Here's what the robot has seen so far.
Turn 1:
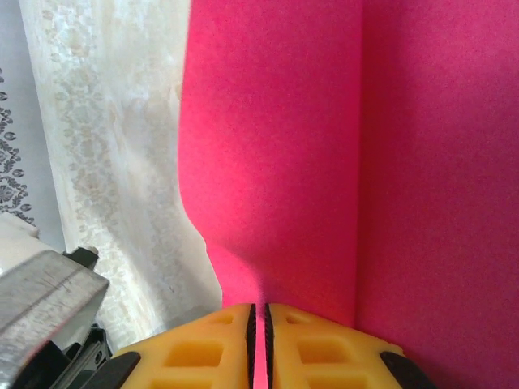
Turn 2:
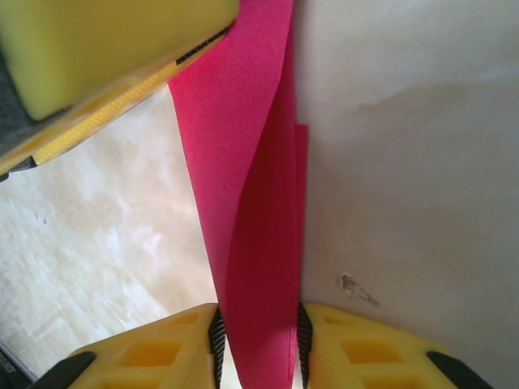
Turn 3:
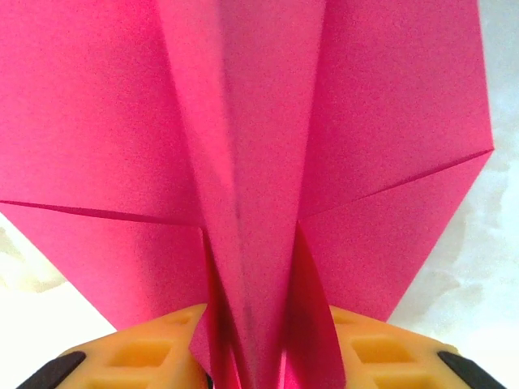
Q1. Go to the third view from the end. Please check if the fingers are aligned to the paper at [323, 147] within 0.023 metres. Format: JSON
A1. {"estimate": false}

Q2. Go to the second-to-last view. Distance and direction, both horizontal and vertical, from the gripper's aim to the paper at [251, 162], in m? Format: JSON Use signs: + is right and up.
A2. {"right_m": -0.003, "up_m": 0.044}

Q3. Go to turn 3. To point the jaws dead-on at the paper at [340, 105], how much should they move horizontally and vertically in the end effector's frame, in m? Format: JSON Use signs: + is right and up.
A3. {"right_m": 0.020, "up_m": 0.059}

